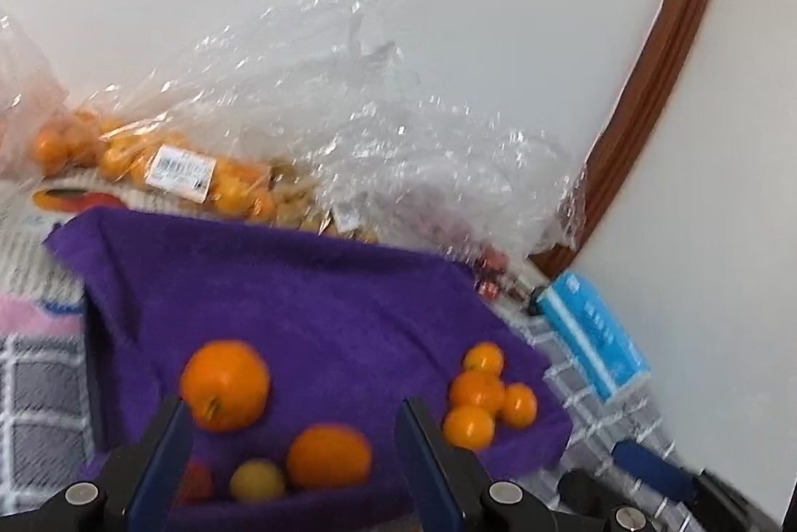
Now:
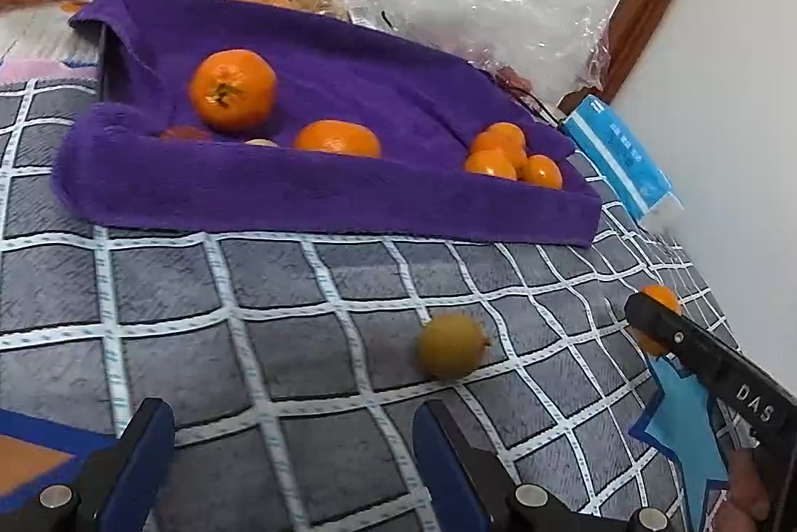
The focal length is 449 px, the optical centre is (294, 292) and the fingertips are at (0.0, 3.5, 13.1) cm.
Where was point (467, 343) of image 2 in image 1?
out of view
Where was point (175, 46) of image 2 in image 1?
[157, 287]
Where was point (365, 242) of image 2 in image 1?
out of view
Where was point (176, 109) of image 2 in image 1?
[165, 383]
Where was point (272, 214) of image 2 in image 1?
out of view
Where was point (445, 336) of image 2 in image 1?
out of view
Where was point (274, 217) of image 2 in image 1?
out of view
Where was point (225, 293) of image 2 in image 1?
out of view
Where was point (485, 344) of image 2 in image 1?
out of view
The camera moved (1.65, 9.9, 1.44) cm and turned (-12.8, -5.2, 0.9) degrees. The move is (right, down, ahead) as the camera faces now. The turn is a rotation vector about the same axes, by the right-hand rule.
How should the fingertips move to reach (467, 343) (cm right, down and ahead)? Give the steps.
Same point in image 1: out of view, so can't triangulate
Depth by eye ≈ 15.5 cm
Right of the camera ≈ 6.3 cm
Down from the camera ≈ 1.9 cm
Offset = (right, down, depth) − fingertips = (6.3, 1.9, 15.5) − (0.0, 3.5, 13.1) = (6.3, -1.6, 2.4) cm
Would closing now pinch that exact spot? no
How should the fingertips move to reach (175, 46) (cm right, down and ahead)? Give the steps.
Same point in image 1: (157, 287)
Lens distortion: too large to triangulate
Depth by eye ≈ 26.4 cm
Right of the camera ≈ -8.1 cm
Down from the camera ≈ -16.7 cm
Offset = (right, down, depth) − fingertips = (-8.1, -16.7, 26.4) − (0.0, 3.5, 13.1) = (-8.1, -20.2, 13.3) cm
Would closing now pinch that exact spot? no
